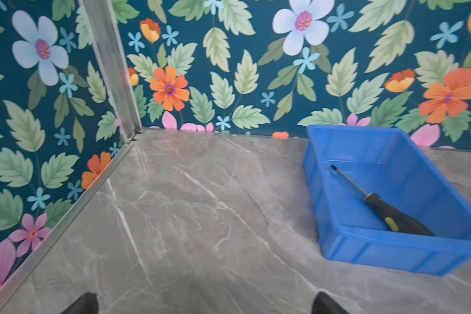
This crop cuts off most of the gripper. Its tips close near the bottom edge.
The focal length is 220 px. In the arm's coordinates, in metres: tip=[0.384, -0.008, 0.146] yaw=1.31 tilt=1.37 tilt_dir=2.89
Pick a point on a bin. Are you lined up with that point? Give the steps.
Bin: at (395, 254)
Going straight down, the gripper lands: below the picture
Gap right in the picture: about 0.187 m
Gap up in the picture: about 0.084 m
Picture right, in the arm's axes = (cos(yaw), sin(yaw)) = (cos(1.31), sin(1.31)) = (0.258, 0.966)
Picture up, in the arm's axes = (-sin(yaw), cos(yaw)) = (-0.966, 0.258)
Move = gap right * picture right + gap up * picture up = 0.187 * (0.258, 0.966) + 0.084 * (-0.966, 0.258) = (-0.033, 0.202) m
Target = tip + move = (0.384, -0.008) + (-0.033, 0.202) = (0.351, 0.194) m
Length of the move = sqrt((-0.033)^2 + 0.202^2) = 0.205 m
Lined up (within 0.02 m)? 0.205 >= 0.02, so no
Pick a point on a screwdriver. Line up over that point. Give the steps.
Screwdriver: at (386, 213)
Going straight down, the gripper lands: below the picture
Gap right in the picture: about 0.221 m
Gap up in the picture: about 0.144 m
Picture right, in the arm's axes = (cos(yaw), sin(yaw)) = (cos(1.31), sin(1.31)) = (0.258, 0.966)
Picture up, in the arm's axes = (-sin(yaw), cos(yaw)) = (-0.966, 0.258)
Move = gap right * picture right + gap up * picture up = 0.221 * (0.258, 0.966) + 0.144 * (-0.966, 0.258) = (-0.082, 0.251) m
Target = tip + move = (0.384, -0.008) + (-0.082, 0.251) = (0.302, 0.243) m
Length of the move = sqrt((-0.082)^2 + 0.251^2) = 0.264 m
Lined up already (within 0.02 m)? 0.264 >= 0.02, so no
